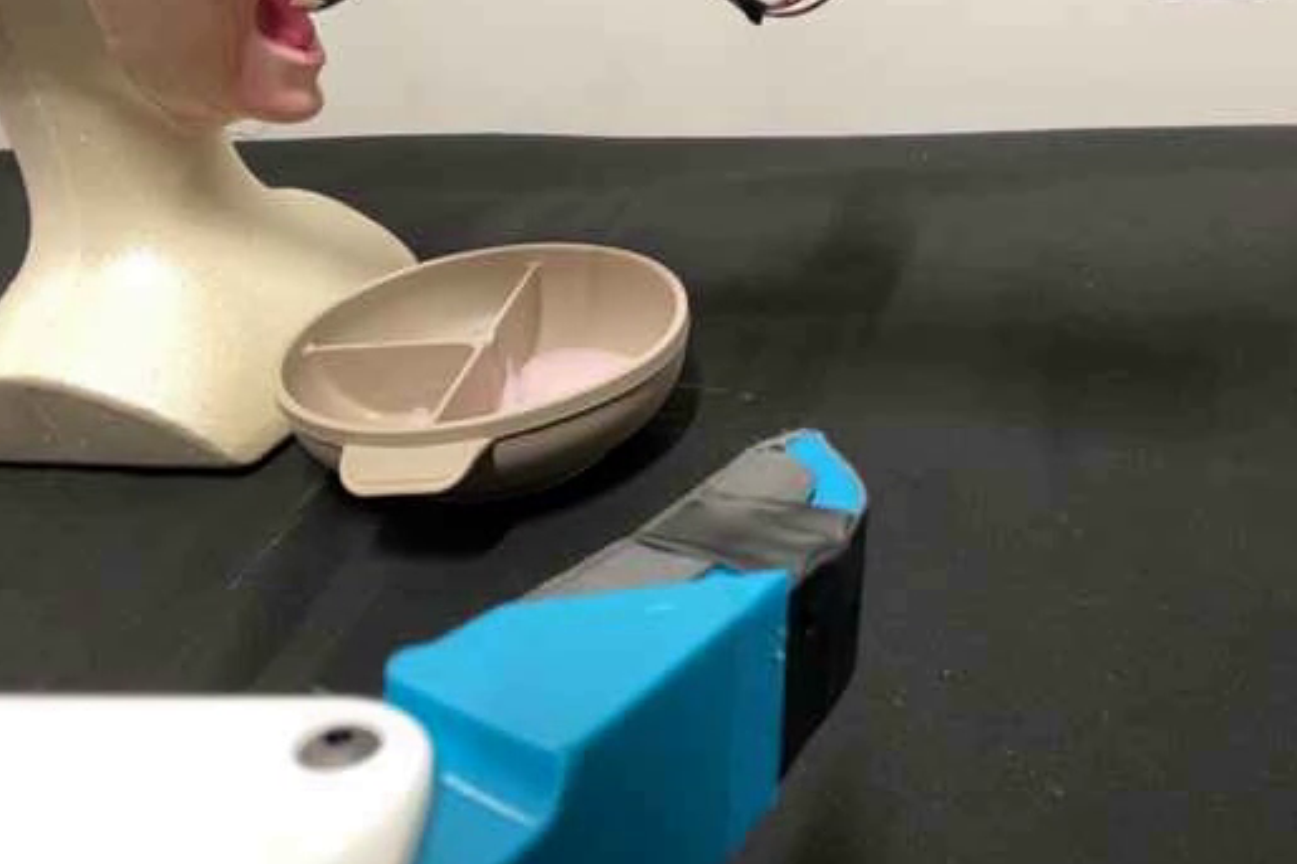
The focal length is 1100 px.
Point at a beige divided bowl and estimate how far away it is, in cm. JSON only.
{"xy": [482, 371], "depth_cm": 45.6}
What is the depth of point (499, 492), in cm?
40.6
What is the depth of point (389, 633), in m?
0.37
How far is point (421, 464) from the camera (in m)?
0.38
